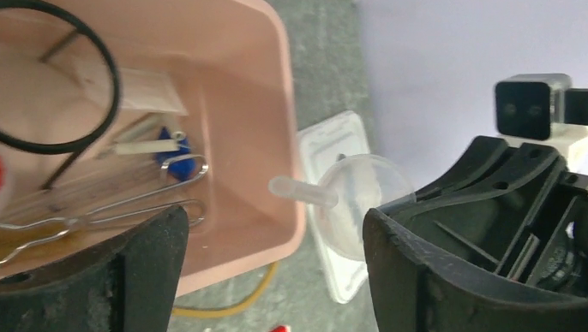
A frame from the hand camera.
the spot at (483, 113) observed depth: 27.3 in
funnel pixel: (357, 192)
